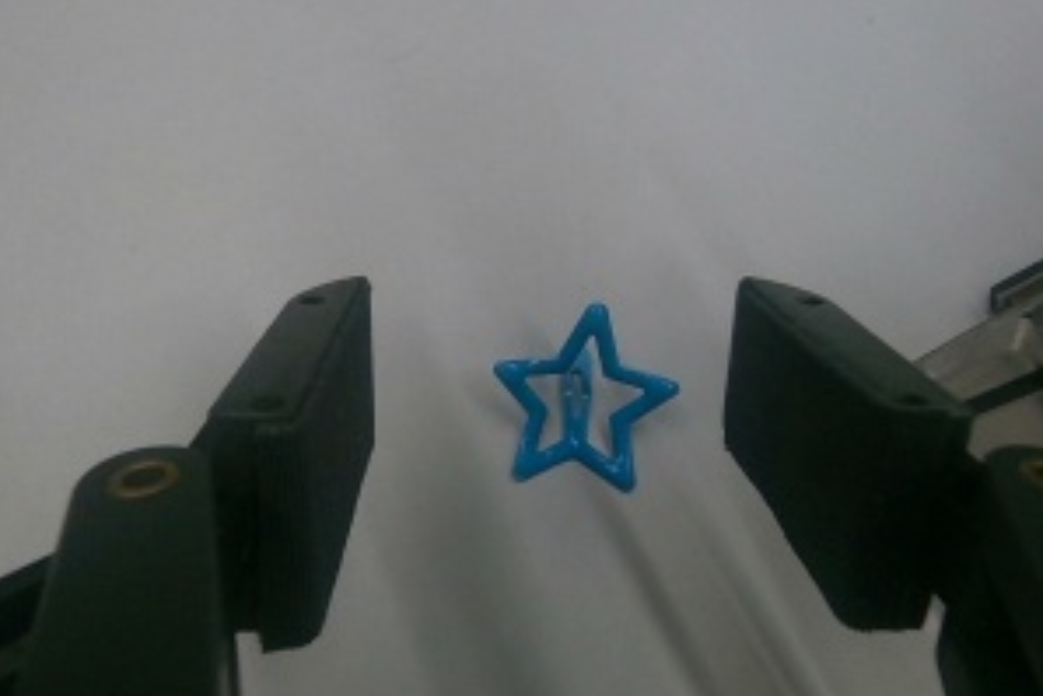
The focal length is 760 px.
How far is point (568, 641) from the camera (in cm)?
11.7
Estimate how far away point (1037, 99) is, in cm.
17.6
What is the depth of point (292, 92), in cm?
15.3
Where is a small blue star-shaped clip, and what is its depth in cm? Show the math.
Position in the image: (568, 365)
Endpoints: (515, 457), (646, 375)
Size in pixels = sqrt((646 - 515)^2 + (457 - 375)^2) = 155 px
Real size ≈ 2.6 cm
Depth = focal length * real size / size in pixels = 760 * 2.6 / 155 = 12.7 cm
